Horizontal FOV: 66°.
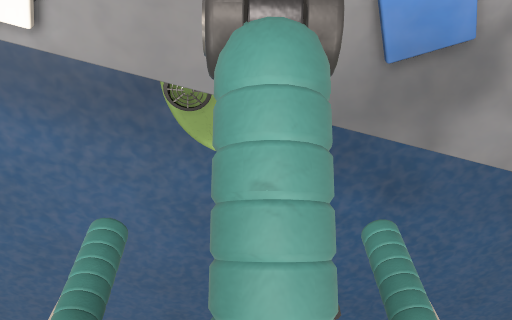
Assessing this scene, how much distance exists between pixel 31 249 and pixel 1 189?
1.277 ft

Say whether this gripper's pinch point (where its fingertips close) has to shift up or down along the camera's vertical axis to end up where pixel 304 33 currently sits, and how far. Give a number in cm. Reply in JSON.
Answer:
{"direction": "up", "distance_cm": 1.6}

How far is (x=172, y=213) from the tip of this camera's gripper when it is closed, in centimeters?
170.1

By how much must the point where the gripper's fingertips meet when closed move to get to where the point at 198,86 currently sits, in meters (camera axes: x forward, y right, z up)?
(0.304, -0.061, 0.083)

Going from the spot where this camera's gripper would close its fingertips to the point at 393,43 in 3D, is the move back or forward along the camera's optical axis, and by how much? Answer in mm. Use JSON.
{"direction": "forward", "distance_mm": 268}

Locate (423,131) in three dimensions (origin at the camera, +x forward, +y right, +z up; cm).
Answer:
(48.1, 20.3, 3.5)

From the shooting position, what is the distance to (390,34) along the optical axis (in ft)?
1.290

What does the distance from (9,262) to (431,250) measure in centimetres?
209.8

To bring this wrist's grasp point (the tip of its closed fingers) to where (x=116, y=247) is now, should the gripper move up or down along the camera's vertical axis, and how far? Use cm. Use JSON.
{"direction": "down", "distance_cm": 2.7}

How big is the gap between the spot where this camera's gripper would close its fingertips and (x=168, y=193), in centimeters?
161.7

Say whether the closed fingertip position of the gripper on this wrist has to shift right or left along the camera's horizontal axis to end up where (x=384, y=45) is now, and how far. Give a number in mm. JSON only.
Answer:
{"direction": "right", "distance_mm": 133}

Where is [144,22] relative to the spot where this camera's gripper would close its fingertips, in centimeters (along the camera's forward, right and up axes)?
(25.9, -10.7, 13.8)

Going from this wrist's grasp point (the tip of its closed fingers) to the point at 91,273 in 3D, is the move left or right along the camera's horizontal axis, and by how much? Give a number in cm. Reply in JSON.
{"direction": "left", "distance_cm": 4.9}

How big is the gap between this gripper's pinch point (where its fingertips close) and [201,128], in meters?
1.098

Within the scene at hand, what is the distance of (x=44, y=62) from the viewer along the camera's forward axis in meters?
1.315

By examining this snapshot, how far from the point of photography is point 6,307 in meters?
2.192

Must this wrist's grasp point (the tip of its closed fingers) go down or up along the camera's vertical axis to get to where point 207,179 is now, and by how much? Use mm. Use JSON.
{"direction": "down", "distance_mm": 79}

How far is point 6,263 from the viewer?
195.6 cm

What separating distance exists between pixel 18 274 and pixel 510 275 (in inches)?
101.96

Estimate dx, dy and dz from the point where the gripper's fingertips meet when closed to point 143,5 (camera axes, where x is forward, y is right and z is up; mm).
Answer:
(249, -105, 151)
